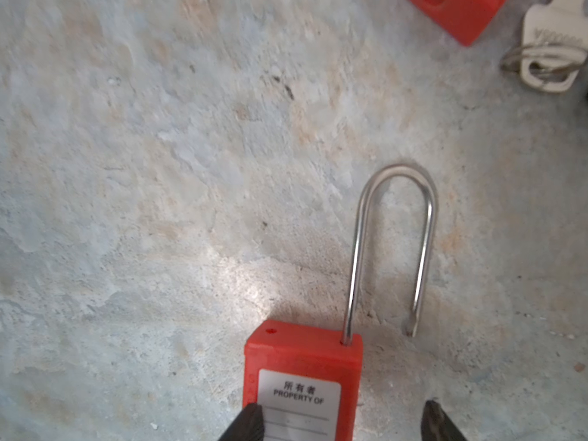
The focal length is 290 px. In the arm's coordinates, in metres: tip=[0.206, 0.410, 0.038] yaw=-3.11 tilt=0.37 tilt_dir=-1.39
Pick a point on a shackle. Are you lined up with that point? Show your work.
Shackle: at (402, 169)
Going straight down, the gripper lands at: (331, 417)
Error right in the image: about 0.024 m
Error up in the image: about 0.077 m
Image right, in the arm's axes = (cos(yaw), sin(yaw)) = (cos(-3.11), sin(-3.11)) = (-1.000, -0.032)
Image up, in the arm's axes = (-sin(yaw), cos(yaw)) = (0.032, -1.000)
Move = error right * image right + error up * image up = 0.024 * (-1.000, -0.032) + 0.077 * (0.032, -1.000) = (-0.022, -0.078) m
Goal = tip + move = (0.206, 0.410) + (-0.022, -0.078) = (0.184, 0.332) m
Length of the move = sqrt((-0.022)^2 + (-0.078)^2) = 0.081 m
Lined up (within 0.02 m)? 0.081 >= 0.02, so no
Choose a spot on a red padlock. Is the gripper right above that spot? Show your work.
Red padlock: at (462, 2)
Going straight down, the gripper lands at: (331, 417)
Error right in the image: about 0.037 m
Error up in the image: about 0.118 m
Image right, in the arm's axes = (cos(yaw), sin(yaw)) = (cos(-3.11), sin(-3.11)) = (-1.000, -0.032)
Image up, in the arm's axes = (-sin(yaw), cos(yaw)) = (0.032, -1.000)
Move = error right * image right + error up * image up = 0.037 * (-1.000, -0.032) + 0.118 * (0.032, -1.000) = (-0.033, -0.119) m
Goal = tip + move = (0.206, 0.410) + (-0.033, -0.119) = (0.173, 0.291) m
Length of the move = sqrt((-0.033)^2 + (-0.119)^2) = 0.123 m
Lined up (within 0.02 m)? 0.123 >= 0.02, so no
